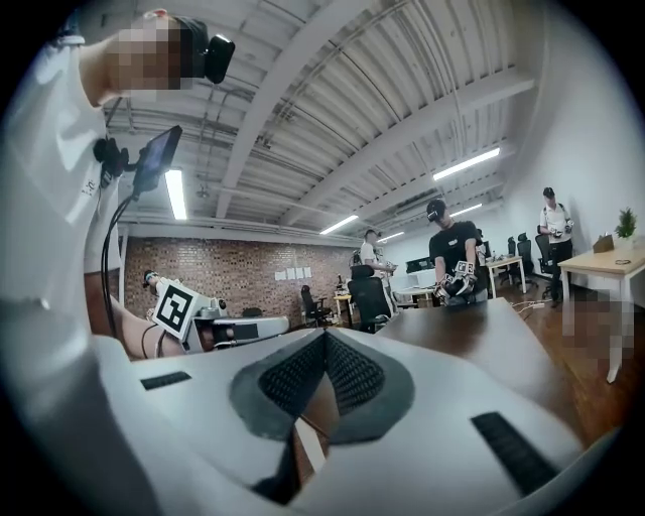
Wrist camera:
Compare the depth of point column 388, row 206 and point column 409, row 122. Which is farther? The more distant is point column 388, row 206.
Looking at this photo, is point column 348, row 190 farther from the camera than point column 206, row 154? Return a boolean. True
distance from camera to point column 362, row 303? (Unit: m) Maybe 1.55 m.
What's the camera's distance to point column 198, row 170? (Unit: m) 1.77 m, roughly.
